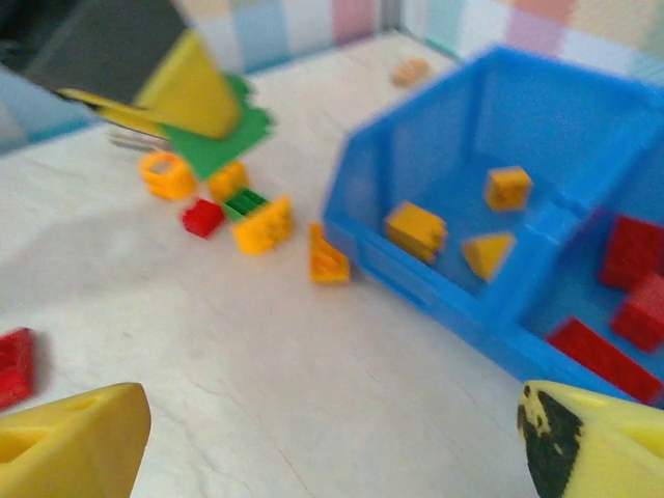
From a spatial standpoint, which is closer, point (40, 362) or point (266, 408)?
point (266, 408)

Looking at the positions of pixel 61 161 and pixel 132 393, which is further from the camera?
pixel 61 161

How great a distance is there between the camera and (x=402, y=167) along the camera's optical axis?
0.361 meters

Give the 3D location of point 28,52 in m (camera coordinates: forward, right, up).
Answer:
(0.143, -0.106, 0.070)

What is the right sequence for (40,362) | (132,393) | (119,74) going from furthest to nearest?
(40,362), (119,74), (132,393)

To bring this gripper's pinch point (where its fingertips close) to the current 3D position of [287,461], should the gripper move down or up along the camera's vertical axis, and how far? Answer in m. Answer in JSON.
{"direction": "down", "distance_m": 0.101}

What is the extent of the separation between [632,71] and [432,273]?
36.6 centimetres

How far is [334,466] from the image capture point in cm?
25.7

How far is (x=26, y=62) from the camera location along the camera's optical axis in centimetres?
14.2

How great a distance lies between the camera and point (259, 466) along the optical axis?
0.857 ft

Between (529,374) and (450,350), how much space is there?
0.063 metres

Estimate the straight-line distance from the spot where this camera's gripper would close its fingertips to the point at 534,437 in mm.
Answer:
44

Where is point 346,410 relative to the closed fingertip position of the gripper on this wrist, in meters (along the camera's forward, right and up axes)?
(0.188, 0.011, -0.075)

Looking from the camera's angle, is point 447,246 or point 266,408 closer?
point 266,408

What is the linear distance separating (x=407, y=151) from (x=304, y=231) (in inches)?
4.81

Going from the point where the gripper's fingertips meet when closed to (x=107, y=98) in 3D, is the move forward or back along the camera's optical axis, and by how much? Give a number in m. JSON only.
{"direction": "forward", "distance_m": 0.051}

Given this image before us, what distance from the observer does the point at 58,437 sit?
0.067 m

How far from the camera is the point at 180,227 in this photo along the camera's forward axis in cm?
41.8

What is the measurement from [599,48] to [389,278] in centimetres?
38.7

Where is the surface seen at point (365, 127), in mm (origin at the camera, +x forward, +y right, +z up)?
(314, 30, 95)

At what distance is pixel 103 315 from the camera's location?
352 millimetres

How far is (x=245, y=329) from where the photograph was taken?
0.331 meters

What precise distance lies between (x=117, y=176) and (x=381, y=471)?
433 millimetres

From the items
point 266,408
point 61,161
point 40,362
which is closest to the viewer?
point 266,408

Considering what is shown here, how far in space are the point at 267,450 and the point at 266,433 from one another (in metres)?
0.011

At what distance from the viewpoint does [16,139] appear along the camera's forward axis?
59.9 centimetres

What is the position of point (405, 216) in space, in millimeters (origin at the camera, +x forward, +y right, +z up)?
(349, 67, 29)
